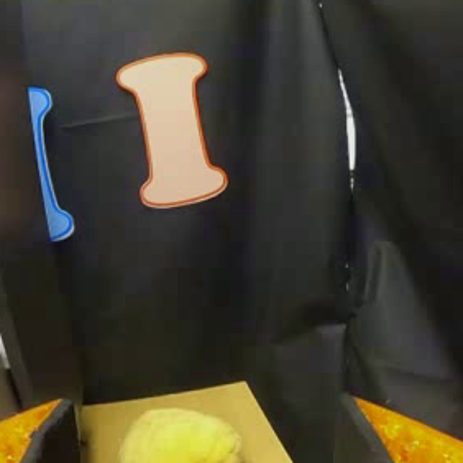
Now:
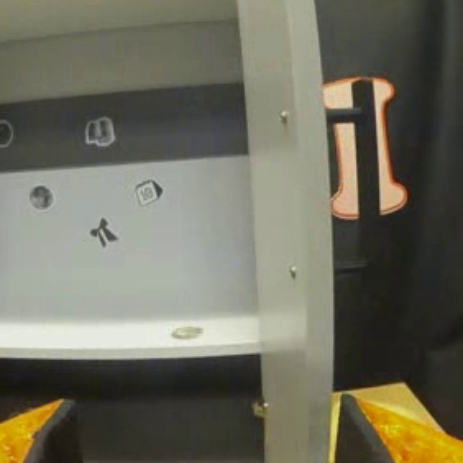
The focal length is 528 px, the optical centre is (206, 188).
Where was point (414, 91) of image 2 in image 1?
[232, 66]
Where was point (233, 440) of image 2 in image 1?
hidden
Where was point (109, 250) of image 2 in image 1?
out of view
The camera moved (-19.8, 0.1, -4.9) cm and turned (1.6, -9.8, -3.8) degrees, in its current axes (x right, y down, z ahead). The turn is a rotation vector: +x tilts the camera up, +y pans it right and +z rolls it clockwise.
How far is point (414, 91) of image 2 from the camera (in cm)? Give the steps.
In image 1: (232, 66)
Lens distortion: too large to triangulate
Estimated depth ≈ 100.8 cm
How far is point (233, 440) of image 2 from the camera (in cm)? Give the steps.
In image 1: hidden, so can't triangulate
Estimated depth ≈ 64.4 cm
